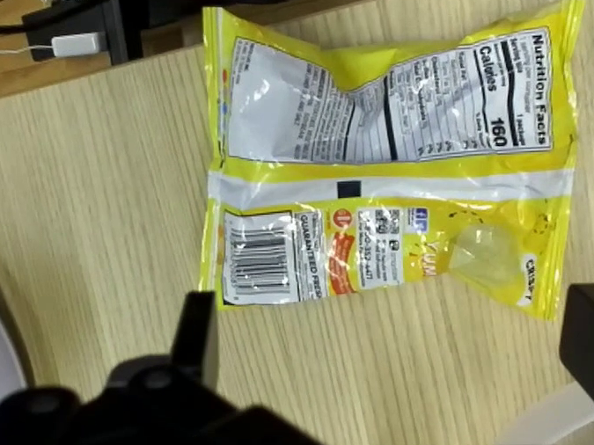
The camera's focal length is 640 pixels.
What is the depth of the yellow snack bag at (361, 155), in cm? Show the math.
Actual size: about 14.7 cm
Endpoints: (214, 153), (575, 159)
Size in pixels = sqrt((575 - 214)^2 + (159 - 153)^2) = 361 px
Depth = focal length * actual size / size in pixels = 640 * 14.7 / 361 = 26.1 cm
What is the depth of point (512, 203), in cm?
25.8
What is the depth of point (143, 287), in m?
0.328
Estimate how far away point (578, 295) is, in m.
0.152
